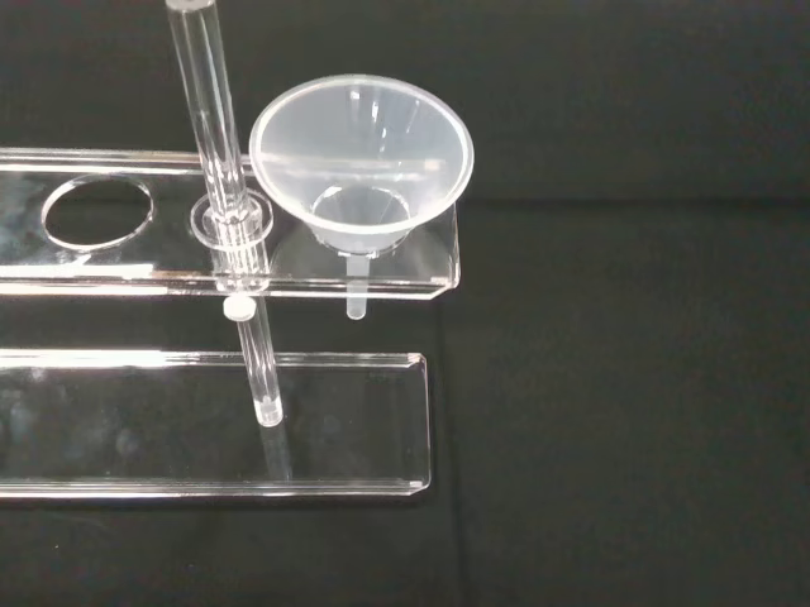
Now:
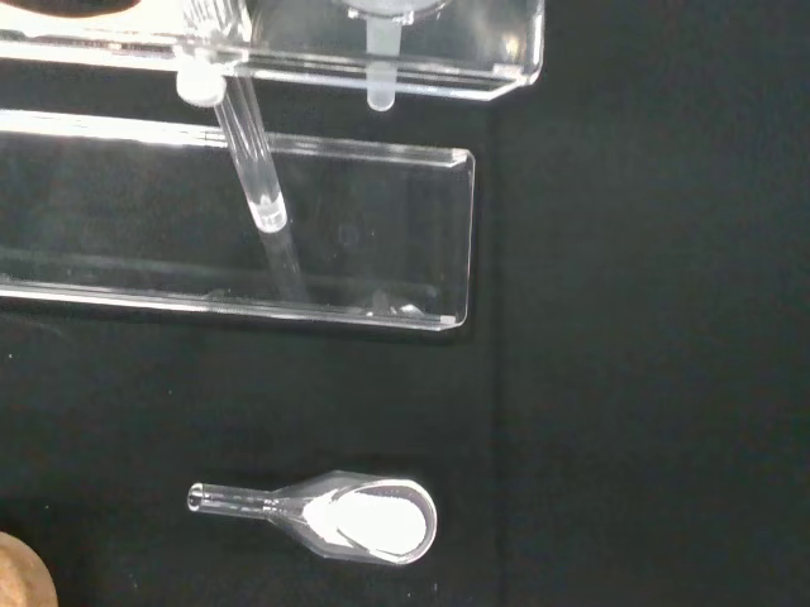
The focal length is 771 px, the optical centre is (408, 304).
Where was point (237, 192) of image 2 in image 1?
[242, 399]
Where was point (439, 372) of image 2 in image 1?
[413, 529]
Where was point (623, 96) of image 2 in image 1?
[534, 308]
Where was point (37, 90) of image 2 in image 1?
[80, 335]
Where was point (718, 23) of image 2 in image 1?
[597, 253]
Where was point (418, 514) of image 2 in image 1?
out of view
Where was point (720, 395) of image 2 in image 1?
[641, 529]
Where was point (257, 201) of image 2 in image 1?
[261, 400]
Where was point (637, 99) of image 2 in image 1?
[544, 309]
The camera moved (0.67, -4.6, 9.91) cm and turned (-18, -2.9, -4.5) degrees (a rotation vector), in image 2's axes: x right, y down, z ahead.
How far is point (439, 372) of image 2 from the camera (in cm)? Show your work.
Match in image 1: (413, 529)
Lens distortion: small
Corrected for the turn = (413, 529) rotated by (18, 2.9, 4.5) degrees = (444, 282)
Disparity in y = 282 - 372 = -90 px
Pixels from centre = 282 - 304 = -22 px
Depth = (focal length * move down - pixels from centre * move ahead) / disparity = (771 * (-4.6) - (-22) * 9.91) / (-90) = (-3546.6 - (-218.02)) / (-90) = -3328.58 / (-90) = 37.0 cm
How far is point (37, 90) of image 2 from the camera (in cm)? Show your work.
Match in image 1: (80, 335)
Lens distortion: small
Corrected for the turn = (80, 335) rotated by (18, 2.9, 4.5) degrees = (121, 64)
Disparity in x = 121 - 37 = 84 px
Pixels from centre = 121 - 408 = -287 px
Depth = (focal length * move right - pixels from centre * move ahead) / disparity = (771 * 0.67 - (-287) * 9.91) / 84 = (516.57 - (-2844.17)) / 84 = 3360.74 / 84 = 40.0 cm
